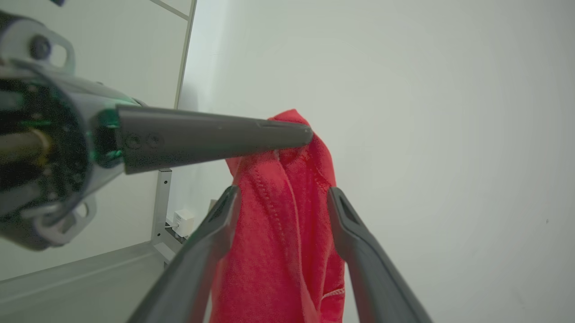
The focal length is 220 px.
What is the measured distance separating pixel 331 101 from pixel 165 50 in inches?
25.17

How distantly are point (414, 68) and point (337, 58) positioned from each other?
196mm

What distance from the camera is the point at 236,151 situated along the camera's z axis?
0.311 feet

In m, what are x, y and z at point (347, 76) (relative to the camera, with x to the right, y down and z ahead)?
(0.164, -0.266, 0.566)

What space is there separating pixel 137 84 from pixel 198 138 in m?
0.882

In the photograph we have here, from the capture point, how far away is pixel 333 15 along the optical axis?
572 mm

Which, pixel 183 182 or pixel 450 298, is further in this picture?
pixel 183 182

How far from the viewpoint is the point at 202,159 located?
0.293 ft

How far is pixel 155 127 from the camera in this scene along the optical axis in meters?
0.074

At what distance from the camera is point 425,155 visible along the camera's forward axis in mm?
477

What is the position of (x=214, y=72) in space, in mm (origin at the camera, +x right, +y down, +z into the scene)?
(-287, -426, 875)

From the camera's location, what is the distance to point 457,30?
16.61 inches

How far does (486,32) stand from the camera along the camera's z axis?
394 mm

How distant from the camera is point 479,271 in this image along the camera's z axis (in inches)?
16.97

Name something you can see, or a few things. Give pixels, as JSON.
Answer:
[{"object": "red cloth", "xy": [278, 251]}]

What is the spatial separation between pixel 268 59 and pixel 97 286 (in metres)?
0.996

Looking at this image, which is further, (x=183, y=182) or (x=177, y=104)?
(x=183, y=182)
